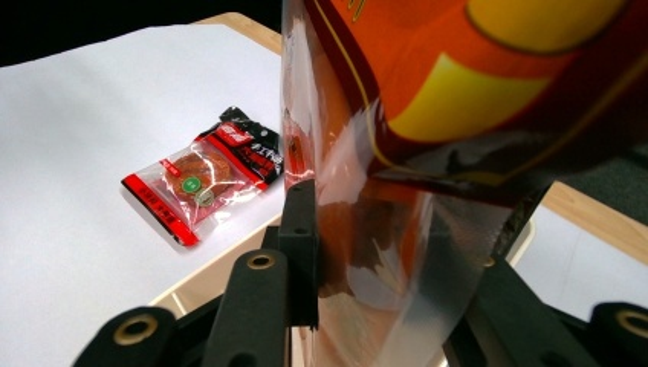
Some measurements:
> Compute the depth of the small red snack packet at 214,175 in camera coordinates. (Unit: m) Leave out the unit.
0.325
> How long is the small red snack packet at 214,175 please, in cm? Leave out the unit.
15.0
